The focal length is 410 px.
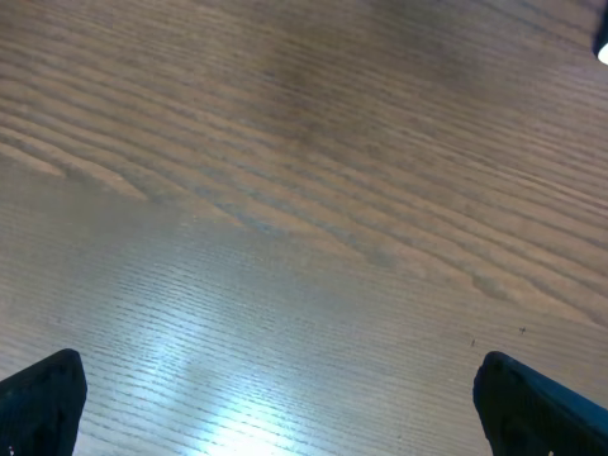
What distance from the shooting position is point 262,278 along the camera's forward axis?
0.296 meters

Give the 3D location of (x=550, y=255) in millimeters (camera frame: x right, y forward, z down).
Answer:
(181, 312, 20)

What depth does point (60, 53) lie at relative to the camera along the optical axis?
0.275 m

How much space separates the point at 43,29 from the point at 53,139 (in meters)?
0.076

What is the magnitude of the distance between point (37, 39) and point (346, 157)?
23.2 cm

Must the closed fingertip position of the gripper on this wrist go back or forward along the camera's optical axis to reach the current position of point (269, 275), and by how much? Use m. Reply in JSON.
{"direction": "forward", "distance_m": 0.201}

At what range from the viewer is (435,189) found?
0.302 meters

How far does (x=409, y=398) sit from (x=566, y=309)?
13.4 centimetres

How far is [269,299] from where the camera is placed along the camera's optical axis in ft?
0.976

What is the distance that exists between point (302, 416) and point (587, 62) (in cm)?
32.9

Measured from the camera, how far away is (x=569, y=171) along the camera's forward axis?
1.016 feet

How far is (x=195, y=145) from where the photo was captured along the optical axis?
0.941 feet

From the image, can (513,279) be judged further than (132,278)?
Yes

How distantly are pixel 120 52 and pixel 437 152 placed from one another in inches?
9.24

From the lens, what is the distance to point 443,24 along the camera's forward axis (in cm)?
29.6

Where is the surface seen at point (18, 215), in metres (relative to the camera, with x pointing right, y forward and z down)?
(-0.204, 0.279, -0.009)

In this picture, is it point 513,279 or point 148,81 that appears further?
point 513,279

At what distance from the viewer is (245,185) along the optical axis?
0.291 meters

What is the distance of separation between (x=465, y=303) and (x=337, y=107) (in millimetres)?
171

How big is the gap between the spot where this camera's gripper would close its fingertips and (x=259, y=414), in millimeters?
233

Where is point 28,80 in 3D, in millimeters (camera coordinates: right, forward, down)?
(-193, 275, -104)

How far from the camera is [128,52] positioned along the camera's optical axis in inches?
10.99

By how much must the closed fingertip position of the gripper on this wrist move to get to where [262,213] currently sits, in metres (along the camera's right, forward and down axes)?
(-0.023, 0.199, -0.044)

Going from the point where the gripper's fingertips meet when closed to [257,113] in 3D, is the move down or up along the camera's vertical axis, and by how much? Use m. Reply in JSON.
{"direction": "up", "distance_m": 0.115}
